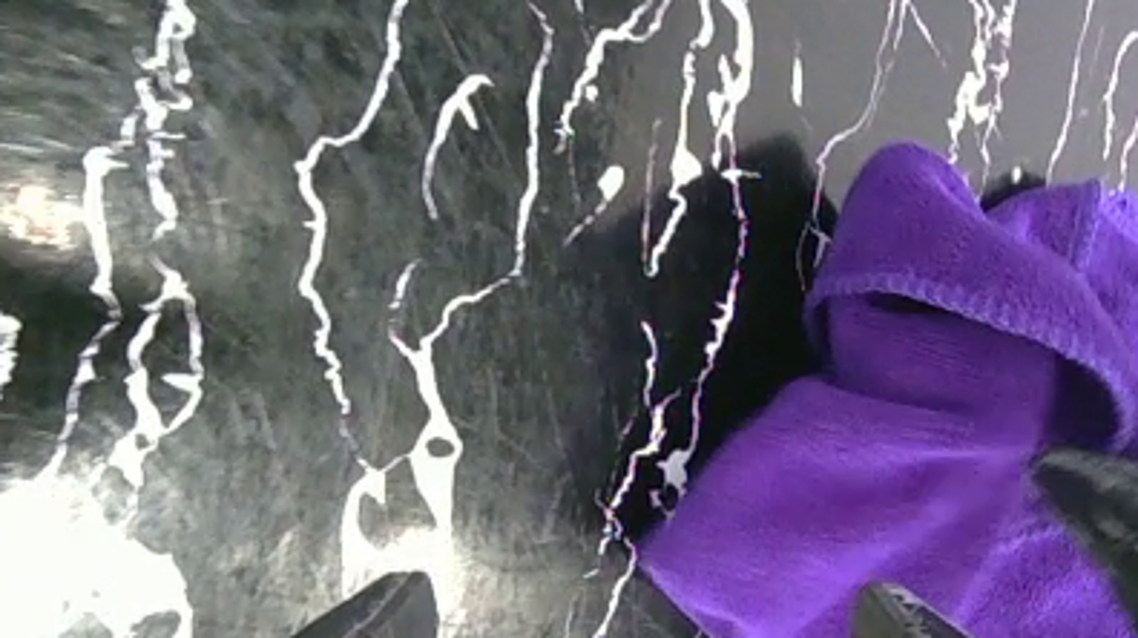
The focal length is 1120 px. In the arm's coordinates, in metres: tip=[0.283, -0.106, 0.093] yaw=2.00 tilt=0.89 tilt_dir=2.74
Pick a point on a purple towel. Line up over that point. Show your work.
Purple towel: pixel (981, 337)
Spot straight below the gripper: (342, 459)
Offset right in the image ≈ 0.120 m
Offset up in the image ≈ 0.017 m
Image right, in the arm's axes = (cos(yaw), sin(yaw)) = (cos(2.00), sin(2.00)) = (-0.416, 0.909)
Image up, in the arm's axes = (-sin(yaw), cos(yaw)) = (-0.909, -0.416)
Move = offset right × image right + offset up × image up = 0.120 × (-0.416, 0.909) + 0.017 × (-0.909, -0.416) = (-0.065, 0.102) m
Goal = tip + move = (0.283, -0.106) + (-0.065, 0.102) = (0.218, -0.004) m
Length of the move = √((-0.065)² + 0.102²) = 0.121 m
Already lined up (within 0.02 m)? 0.121 ≥ 0.02, so no
